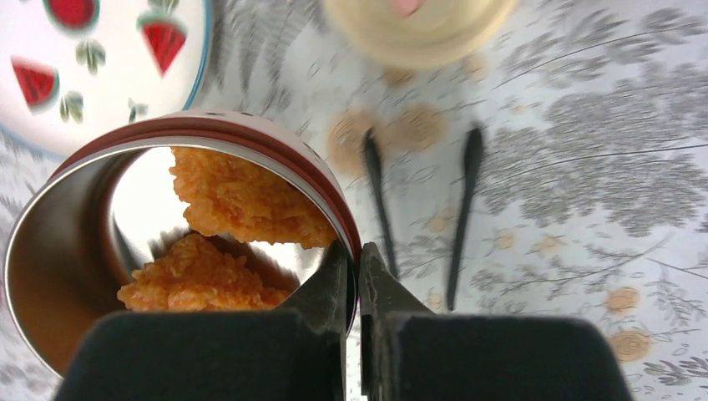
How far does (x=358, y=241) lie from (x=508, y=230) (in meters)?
0.16

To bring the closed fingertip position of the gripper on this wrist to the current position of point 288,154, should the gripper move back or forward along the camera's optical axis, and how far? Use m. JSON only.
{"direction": "back", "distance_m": 0.035}

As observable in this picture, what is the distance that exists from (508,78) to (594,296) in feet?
0.54

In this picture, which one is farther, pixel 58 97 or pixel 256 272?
pixel 58 97

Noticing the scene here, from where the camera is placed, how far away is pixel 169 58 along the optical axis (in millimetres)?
236

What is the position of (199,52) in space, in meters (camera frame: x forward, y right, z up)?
(0.228, -0.100, 0.097)

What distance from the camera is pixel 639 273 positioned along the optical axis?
0.799 feet

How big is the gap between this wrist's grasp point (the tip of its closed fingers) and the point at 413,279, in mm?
132

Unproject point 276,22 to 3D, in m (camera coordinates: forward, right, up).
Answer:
(0.229, -0.051, 0.116)

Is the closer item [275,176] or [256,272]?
[275,176]

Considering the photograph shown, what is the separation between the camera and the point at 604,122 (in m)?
0.22

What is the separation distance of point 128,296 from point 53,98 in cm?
21.0

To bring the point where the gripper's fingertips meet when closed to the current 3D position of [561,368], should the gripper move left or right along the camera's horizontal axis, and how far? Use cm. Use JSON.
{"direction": "right", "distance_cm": 1.8}

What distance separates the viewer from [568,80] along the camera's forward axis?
215 mm

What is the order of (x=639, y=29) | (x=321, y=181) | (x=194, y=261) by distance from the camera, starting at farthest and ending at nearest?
(x=639, y=29) → (x=194, y=261) → (x=321, y=181)

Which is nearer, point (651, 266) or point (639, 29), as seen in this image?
point (639, 29)

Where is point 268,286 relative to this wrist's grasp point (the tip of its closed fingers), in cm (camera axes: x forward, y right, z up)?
(0.5, -3.7, -1.7)

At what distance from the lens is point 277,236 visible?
0.13 metres

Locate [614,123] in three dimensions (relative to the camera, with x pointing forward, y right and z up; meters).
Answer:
(0.218, 0.157, 0.050)

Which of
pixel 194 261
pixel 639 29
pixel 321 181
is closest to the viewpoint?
pixel 321 181

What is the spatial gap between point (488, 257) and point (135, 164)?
0.722 ft

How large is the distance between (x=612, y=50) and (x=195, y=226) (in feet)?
0.79

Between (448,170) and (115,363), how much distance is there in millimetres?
229

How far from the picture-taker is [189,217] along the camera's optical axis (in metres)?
0.14

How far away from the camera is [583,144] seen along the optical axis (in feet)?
0.74

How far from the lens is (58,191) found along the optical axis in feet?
0.39

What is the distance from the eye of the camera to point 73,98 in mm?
256
